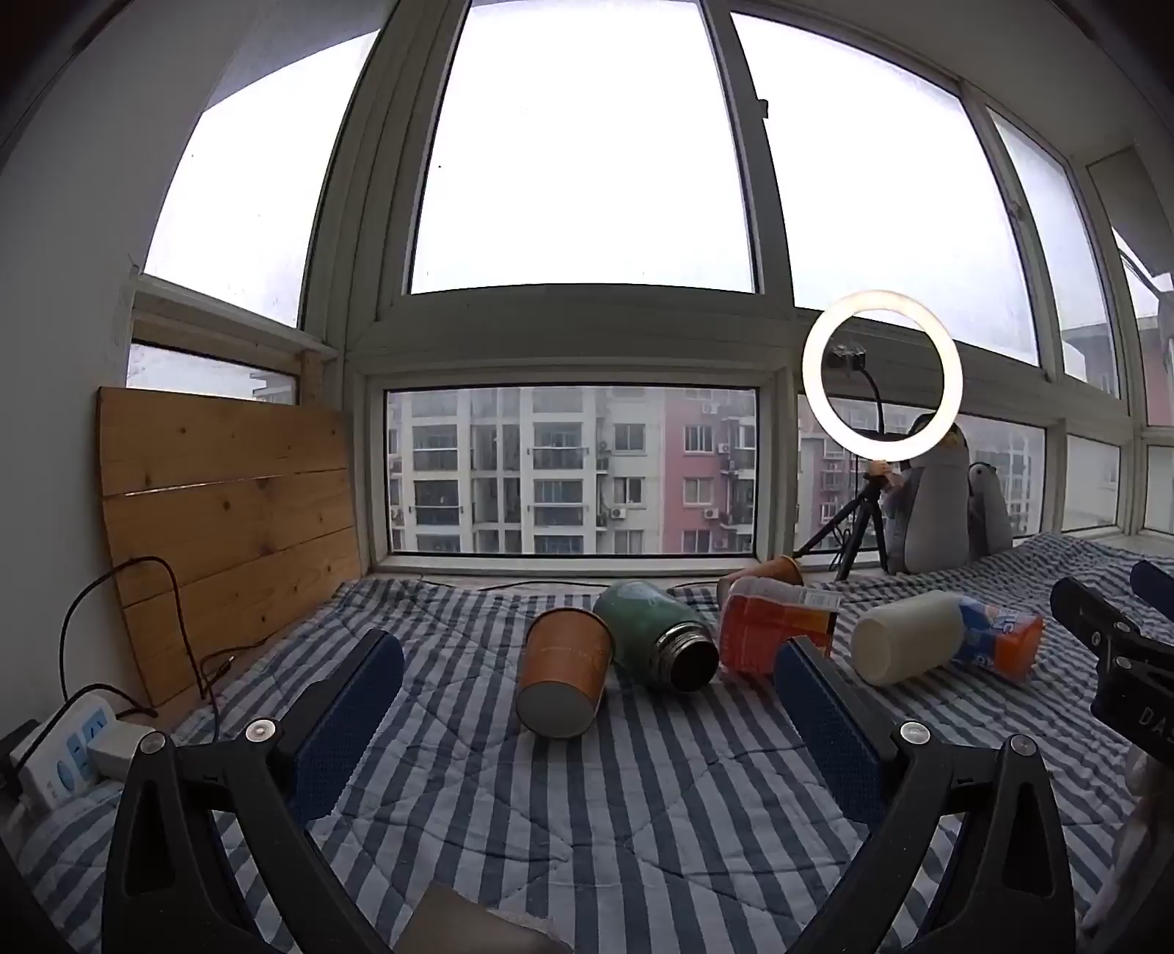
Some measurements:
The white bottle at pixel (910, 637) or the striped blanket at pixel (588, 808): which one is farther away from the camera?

The white bottle.

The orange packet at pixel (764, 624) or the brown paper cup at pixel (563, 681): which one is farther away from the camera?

The orange packet.

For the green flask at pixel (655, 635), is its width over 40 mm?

Yes.

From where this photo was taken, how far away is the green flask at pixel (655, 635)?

336 mm.

